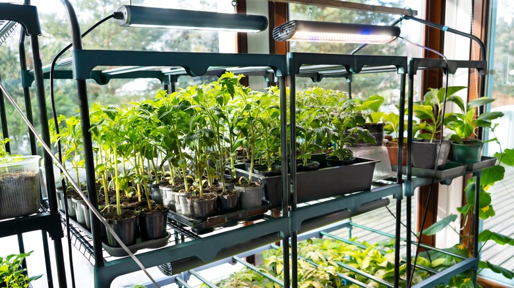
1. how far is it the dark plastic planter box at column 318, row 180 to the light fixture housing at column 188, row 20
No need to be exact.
0.8 metres.
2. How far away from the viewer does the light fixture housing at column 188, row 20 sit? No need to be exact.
1.8 metres.
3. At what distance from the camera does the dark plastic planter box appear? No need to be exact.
2.1 metres.
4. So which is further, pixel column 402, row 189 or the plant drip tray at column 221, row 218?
Pixel column 402, row 189.
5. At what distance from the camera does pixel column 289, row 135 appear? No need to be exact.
1.9 metres.
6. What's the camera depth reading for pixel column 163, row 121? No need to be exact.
1.8 metres.
